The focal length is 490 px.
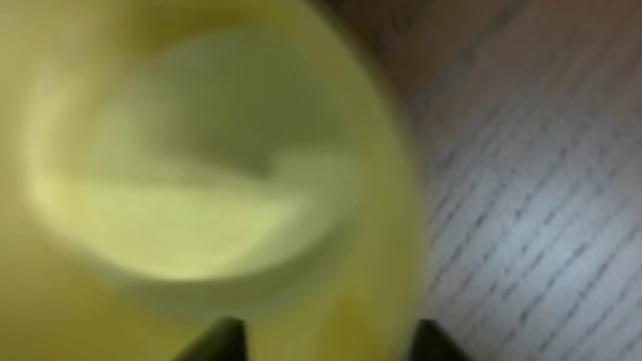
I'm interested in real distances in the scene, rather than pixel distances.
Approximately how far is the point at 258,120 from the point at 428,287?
0.07 metres

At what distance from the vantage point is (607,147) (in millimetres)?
119

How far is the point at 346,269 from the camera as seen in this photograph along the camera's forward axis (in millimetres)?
131

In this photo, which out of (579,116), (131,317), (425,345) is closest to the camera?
(425,345)

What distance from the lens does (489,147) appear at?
0.12 metres

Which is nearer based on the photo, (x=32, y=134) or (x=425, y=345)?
(x=425, y=345)

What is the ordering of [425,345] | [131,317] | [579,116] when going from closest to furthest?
[425,345]
[579,116]
[131,317]

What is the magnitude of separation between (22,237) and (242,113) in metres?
0.07

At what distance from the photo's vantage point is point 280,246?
0.13 metres

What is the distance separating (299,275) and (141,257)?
0.04 m

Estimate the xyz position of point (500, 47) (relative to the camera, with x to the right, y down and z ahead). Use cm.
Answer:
(4.2, -3.1, 11.4)

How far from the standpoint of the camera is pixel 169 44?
117mm

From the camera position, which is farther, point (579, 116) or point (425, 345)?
point (579, 116)

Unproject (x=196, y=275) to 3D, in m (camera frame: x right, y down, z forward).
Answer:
(-0.035, 0.027, 0.139)

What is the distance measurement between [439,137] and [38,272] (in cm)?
10.9

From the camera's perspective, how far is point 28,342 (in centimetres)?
12.0

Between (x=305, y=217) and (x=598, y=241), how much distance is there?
0.252 ft

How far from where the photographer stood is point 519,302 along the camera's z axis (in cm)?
13.7

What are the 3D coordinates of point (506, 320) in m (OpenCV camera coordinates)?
(0.053, 0.040, 0.139)

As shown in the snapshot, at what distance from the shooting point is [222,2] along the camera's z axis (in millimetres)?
111

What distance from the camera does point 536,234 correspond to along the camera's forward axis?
12.9cm

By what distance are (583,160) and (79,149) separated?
128 mm

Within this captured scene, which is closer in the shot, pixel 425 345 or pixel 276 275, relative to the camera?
pixel 425 345
